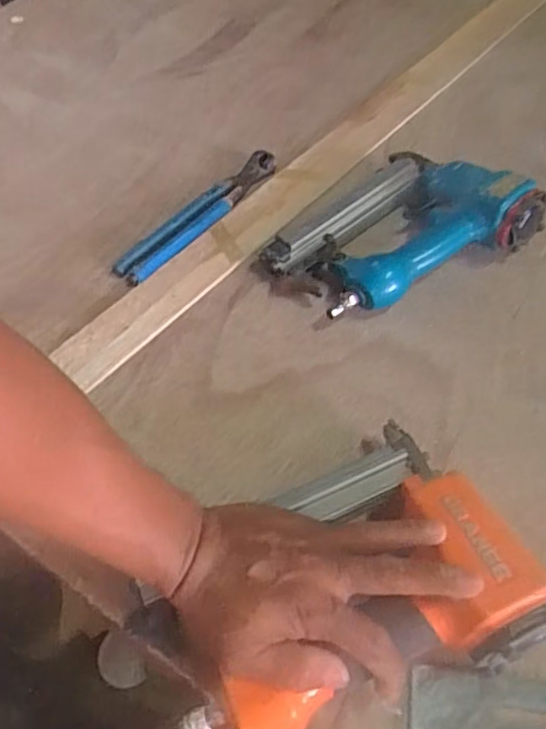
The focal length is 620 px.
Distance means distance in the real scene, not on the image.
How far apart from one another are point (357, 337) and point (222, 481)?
0.575 ft

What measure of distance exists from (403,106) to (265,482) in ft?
1.67

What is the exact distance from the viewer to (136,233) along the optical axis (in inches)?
25.29

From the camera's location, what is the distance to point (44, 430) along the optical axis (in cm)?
27.6

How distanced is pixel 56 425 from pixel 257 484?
21.6 centimetres

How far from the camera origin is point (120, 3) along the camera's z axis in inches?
37.62

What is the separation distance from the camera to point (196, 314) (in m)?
0.57

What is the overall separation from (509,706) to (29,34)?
101.6 cm

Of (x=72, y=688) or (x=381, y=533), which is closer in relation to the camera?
(x=381, y=533)

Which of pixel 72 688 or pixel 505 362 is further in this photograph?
pixel 72 688

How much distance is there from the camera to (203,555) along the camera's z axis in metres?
0.36

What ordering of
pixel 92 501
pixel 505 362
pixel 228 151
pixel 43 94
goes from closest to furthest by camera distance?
pixel 92 501 → pixel 505 362 → pixel 228 151 → pixel 43 94

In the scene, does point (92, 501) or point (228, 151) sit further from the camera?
point (228, 151)

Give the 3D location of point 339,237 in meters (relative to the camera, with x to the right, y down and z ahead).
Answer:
(0.064, -0.123, 0.596)

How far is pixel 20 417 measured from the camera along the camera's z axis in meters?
0.26

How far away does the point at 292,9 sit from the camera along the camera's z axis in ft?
2.99

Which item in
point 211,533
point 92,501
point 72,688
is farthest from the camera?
point 72,688

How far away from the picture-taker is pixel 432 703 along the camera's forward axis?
37.6 cm

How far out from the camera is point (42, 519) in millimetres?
294

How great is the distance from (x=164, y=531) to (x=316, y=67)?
0.68m

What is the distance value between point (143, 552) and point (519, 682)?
24.0cm

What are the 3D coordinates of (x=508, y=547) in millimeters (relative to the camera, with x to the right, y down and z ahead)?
(139, 108, 371)

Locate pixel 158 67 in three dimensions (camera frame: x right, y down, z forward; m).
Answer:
(-0.156, -0.406, 0.836)
